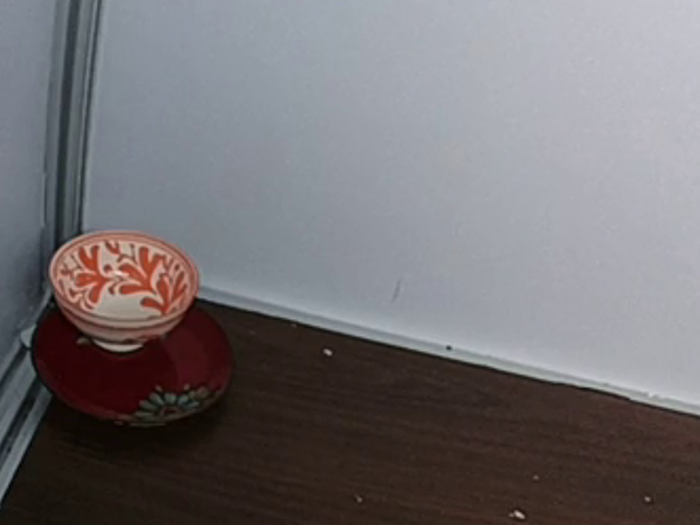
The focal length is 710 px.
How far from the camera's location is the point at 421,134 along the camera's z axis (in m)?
0.581

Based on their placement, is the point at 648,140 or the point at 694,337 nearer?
the point at 648,140

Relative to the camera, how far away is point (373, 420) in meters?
0.555

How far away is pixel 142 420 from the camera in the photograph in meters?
0.470

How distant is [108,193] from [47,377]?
0.662 ft

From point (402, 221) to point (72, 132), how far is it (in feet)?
0.965

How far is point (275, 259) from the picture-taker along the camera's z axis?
0.641 metres

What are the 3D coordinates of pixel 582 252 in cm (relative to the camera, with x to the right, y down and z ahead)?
(21.2, -1.0, 62.6)

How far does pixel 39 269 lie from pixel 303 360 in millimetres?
257

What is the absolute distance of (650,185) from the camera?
592mm

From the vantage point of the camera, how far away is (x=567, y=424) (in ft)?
2.014

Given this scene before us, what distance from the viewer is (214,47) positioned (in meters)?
0.548

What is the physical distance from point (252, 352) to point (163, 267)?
10.2cm

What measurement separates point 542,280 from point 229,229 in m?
0.288

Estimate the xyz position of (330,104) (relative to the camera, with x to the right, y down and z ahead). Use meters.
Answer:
(-0.015, -0.128, 0.571)

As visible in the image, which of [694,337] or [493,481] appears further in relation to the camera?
[694,337]

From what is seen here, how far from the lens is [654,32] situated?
529 mm

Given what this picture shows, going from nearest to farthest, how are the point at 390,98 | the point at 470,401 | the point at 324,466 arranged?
1. the point at 324,466
2. the point at 390,98
3. the point at 470,401

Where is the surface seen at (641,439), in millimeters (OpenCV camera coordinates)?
(278, 164, 623)

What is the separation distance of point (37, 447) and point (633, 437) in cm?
51.6

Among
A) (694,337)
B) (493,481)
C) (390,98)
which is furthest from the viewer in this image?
(694,337)

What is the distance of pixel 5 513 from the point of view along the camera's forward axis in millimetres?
389
